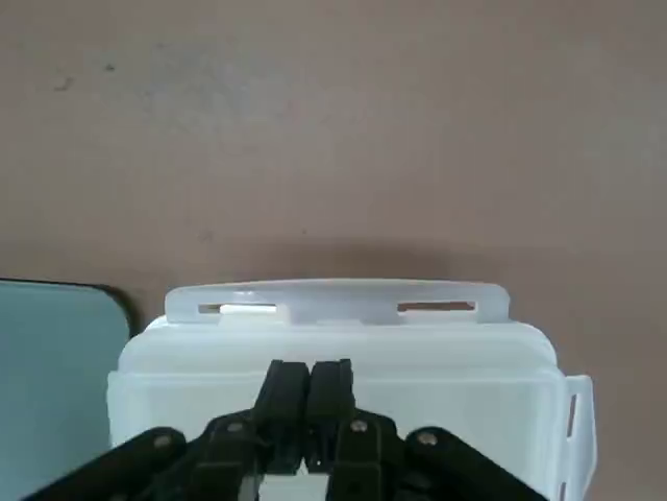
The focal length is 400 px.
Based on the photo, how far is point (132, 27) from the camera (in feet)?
0.914

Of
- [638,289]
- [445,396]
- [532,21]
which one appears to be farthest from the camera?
[638,289]

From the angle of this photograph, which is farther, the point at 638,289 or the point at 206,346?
the point at 638,289

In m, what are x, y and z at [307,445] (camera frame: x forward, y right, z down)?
(0.113, -0.008, 0.054)

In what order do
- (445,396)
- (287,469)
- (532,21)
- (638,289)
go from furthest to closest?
(638,289) → (532,21) → (445,396) → (287,469)

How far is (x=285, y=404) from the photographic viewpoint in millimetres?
115

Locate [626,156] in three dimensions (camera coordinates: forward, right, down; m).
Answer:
(0.289, 0.210, -0.072)

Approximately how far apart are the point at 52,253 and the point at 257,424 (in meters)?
0.285

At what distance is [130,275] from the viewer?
0.308m

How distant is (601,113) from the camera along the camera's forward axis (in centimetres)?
28.5

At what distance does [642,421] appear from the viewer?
32.5 cm

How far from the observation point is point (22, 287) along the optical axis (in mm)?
306

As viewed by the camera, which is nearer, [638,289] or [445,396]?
[445,396]

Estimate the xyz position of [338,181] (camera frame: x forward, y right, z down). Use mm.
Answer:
(295, 1, -54)

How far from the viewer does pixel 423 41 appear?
278mm

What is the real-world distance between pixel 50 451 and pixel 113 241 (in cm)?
18.6

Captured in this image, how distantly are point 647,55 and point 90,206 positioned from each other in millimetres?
414

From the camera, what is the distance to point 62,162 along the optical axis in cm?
29.5

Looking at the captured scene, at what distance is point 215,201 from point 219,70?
0.303ft

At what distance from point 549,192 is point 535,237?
1.35 inches

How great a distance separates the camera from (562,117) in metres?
0.286

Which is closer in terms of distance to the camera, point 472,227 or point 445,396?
point 445,396

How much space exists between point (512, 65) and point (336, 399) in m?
0.269
